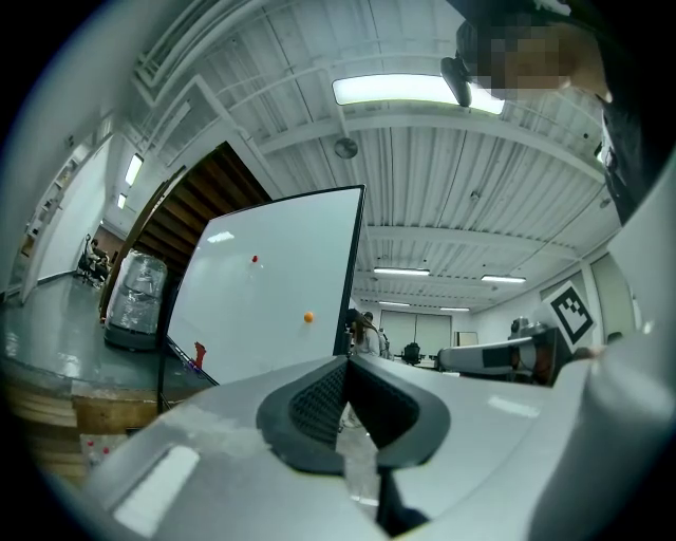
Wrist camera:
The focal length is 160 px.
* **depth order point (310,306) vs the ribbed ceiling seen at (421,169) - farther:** the ribbed ceiling seen at (421,169)
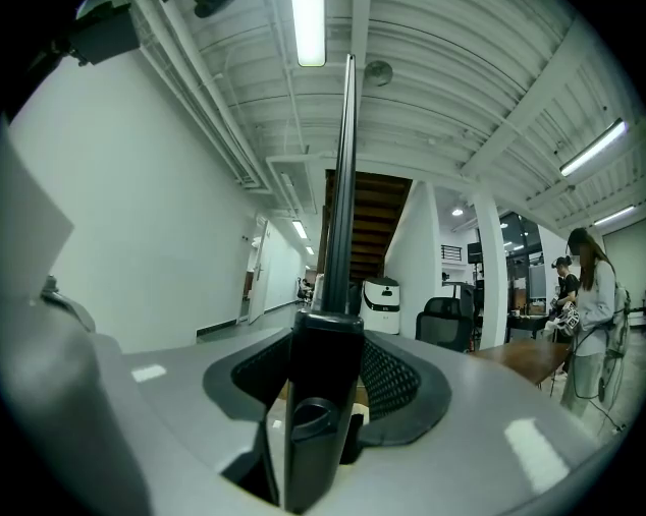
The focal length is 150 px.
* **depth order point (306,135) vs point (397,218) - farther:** point (397,218)
